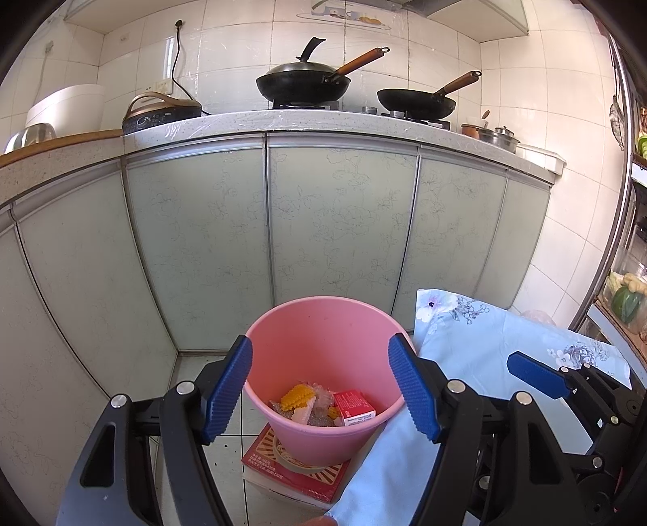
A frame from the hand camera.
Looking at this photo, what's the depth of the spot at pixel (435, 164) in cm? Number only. 58.9
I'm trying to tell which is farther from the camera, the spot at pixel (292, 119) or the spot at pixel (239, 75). spot at pixel (239, 75)
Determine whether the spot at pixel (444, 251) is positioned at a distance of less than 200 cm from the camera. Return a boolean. true
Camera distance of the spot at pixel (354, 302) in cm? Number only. 37.8
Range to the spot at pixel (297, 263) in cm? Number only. 67.5
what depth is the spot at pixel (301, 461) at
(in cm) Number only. 34.7
